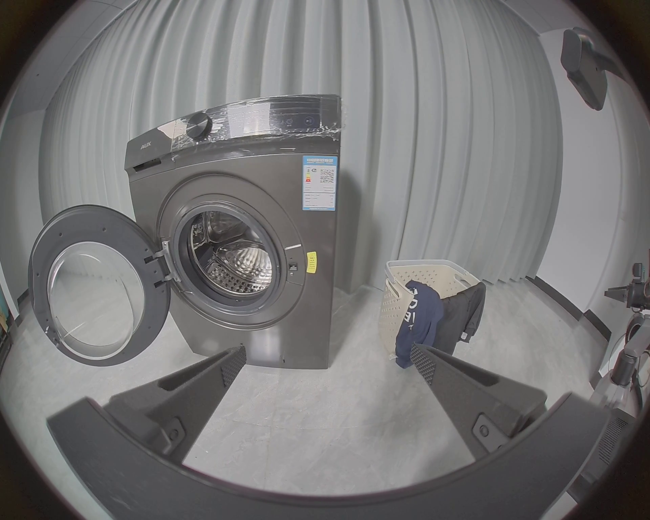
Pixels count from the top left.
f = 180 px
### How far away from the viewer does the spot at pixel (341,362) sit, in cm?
66.4 cm

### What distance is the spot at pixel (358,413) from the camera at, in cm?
47.0 cm

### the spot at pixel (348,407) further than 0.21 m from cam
yes

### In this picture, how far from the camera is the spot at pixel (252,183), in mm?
336 mm

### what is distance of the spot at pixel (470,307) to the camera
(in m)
0.537 m

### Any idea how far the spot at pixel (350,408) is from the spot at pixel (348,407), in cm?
0.8 cm

